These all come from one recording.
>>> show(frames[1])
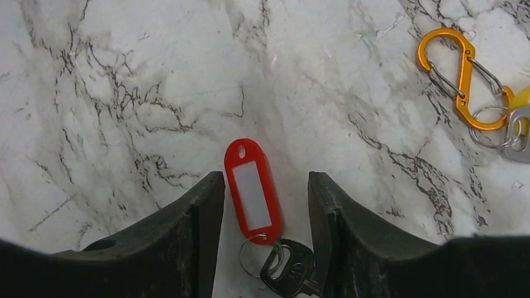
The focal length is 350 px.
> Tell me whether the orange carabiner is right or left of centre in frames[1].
Right.
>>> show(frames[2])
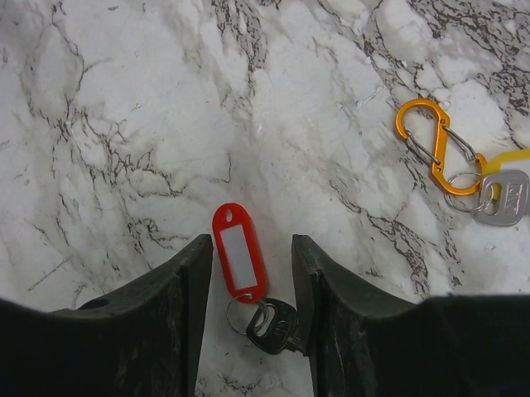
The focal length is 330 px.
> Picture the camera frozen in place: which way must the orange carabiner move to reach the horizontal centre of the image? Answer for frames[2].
Left.
